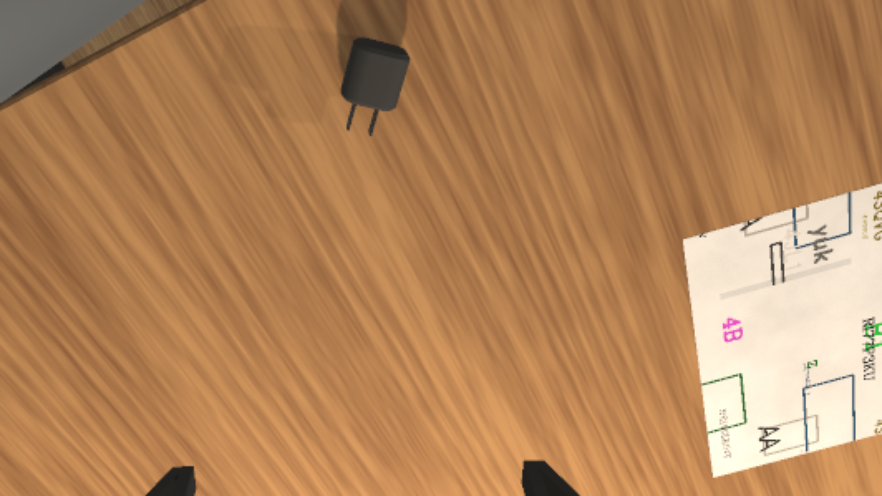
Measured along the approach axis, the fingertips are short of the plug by 10 in.
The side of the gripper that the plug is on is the right.
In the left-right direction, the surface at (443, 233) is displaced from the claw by 2 in right.
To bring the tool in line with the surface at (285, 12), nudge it left.
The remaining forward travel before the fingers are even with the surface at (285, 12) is 11 in.
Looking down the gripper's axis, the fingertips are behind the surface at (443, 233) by 11 in.
